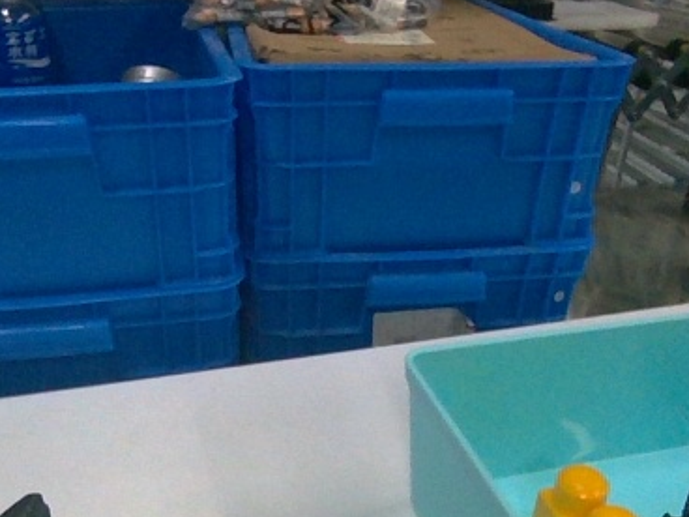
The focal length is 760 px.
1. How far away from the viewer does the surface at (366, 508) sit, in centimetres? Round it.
43 centimetres
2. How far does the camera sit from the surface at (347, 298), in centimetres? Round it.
66 centimetres
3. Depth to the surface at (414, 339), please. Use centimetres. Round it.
69 centimetres
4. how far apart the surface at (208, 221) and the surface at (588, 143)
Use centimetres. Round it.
32 centimetres
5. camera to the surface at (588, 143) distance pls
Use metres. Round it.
0.65 metres
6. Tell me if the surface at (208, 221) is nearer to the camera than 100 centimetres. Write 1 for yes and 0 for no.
1
